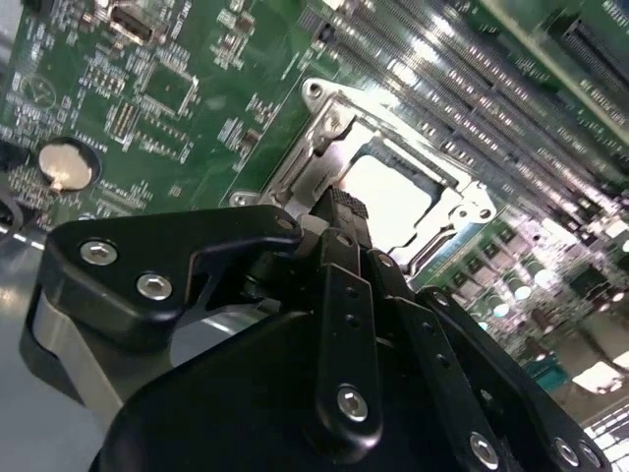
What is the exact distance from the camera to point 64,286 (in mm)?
68

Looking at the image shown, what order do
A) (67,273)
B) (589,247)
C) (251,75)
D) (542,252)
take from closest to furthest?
(67,273), (251,75), (589,247), (542,252)

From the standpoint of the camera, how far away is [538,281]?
0.191 metres

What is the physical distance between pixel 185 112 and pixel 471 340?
12.9 cm

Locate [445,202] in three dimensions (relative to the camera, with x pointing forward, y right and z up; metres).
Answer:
(0.168, 0.057, 0.013)

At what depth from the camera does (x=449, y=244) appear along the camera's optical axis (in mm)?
187

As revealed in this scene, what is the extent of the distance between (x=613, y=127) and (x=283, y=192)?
0.456 feet

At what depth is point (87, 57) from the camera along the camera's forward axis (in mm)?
140

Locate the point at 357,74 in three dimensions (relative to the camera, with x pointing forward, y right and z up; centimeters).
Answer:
(14.5, 1.6, 5.9)

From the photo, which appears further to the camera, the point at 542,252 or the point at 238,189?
the point at 542,252

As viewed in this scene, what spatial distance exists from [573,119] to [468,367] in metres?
0.116

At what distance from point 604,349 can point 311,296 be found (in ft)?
0.608

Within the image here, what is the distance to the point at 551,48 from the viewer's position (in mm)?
142

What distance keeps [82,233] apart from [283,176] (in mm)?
94

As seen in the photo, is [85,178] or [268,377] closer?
[268,377]

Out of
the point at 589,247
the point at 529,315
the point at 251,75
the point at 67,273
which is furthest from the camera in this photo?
the point at 529,315

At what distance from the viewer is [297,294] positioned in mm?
114

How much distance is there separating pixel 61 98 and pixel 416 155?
0.141 meters

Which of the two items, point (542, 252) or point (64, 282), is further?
point (542, 252)

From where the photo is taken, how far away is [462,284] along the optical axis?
0.193 metres

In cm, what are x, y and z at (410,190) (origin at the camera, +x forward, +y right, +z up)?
(16.3, 4.1, 1.8)

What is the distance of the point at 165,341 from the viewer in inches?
2.89

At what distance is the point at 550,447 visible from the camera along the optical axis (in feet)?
0.260
